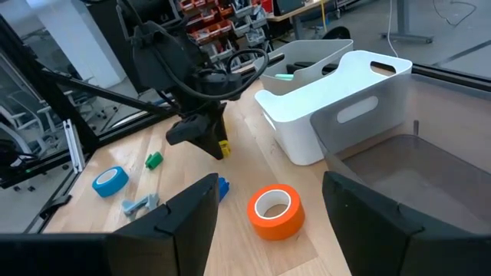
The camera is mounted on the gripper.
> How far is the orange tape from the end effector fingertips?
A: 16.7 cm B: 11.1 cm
A
